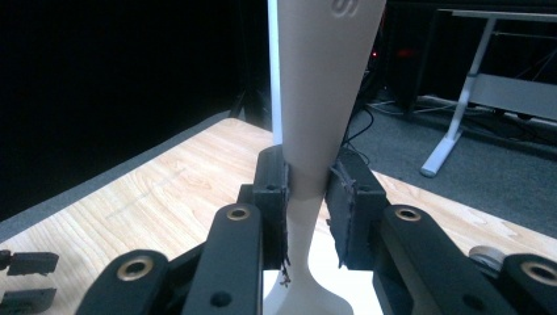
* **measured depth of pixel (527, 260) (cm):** 5.9
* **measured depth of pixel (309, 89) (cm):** 7.0
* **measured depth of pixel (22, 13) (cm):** 96.6
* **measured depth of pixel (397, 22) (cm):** 173.8
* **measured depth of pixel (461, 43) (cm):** 161.4
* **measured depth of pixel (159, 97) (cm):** 142.2
